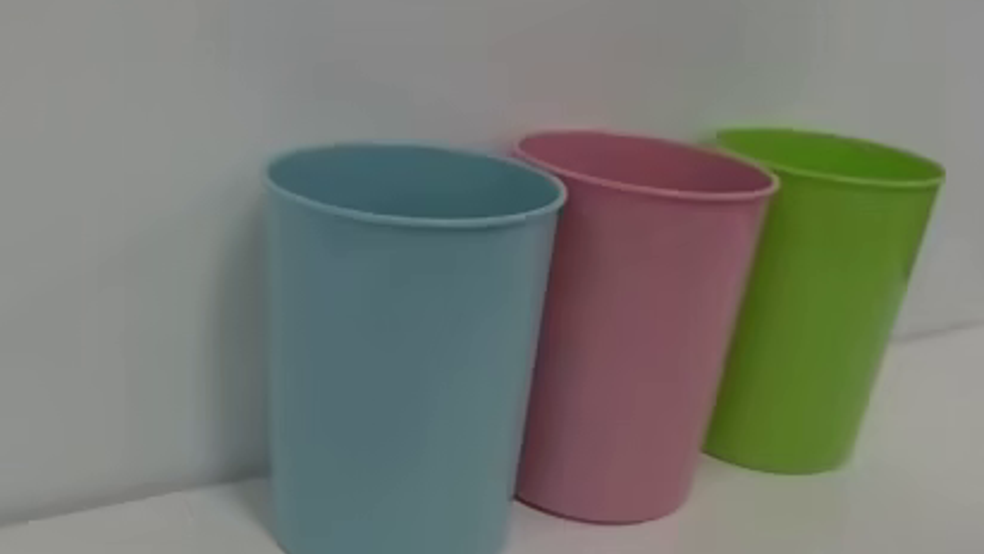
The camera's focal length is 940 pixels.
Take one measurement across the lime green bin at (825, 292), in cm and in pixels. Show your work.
True size ≈ 25.8 cm
Edges: (822, 472), (827, 135)
Size in the image = √((827 − 822)² + (472 − 135)²) = 337 px
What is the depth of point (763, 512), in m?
0.644
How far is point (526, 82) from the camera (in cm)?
61.7
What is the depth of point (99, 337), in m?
0.551
